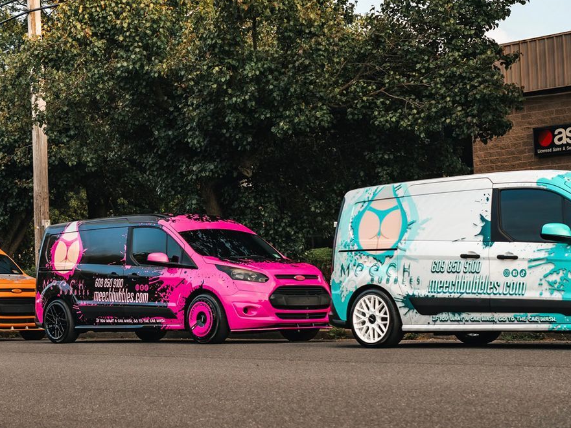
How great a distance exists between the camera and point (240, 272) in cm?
1711

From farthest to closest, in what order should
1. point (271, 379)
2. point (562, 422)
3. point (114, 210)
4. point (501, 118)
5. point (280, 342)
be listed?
point (114, 210)
point (501, 118)
point (280, 342)
point (271, 379)
point (562, 422)

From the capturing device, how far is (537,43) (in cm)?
2800

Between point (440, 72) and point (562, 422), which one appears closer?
point (562, 422)

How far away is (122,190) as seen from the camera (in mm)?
29393

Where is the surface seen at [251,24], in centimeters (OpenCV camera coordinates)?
(-59, -322, 1982)

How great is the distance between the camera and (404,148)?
20896 mm

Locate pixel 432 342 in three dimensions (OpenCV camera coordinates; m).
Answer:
(2.02, 1.78, 15.90)

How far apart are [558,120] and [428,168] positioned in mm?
7822

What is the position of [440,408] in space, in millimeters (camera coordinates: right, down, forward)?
(1091, 1371, 8126)

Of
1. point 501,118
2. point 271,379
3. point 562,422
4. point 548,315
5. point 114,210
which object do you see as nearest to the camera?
point 562,422

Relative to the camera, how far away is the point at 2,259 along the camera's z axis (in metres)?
23.5

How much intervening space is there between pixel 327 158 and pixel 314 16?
2992mm

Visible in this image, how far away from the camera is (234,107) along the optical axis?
63.8ft

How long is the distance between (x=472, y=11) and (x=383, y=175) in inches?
128

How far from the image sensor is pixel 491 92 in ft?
65.2

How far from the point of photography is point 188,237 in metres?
17.9

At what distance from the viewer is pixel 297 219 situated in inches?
869

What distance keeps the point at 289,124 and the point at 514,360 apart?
8.33m

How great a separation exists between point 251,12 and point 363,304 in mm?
6505

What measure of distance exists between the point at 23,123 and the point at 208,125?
7467 mm

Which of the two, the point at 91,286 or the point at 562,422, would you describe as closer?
the point at 562,422

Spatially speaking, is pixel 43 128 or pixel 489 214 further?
pixel 43 128
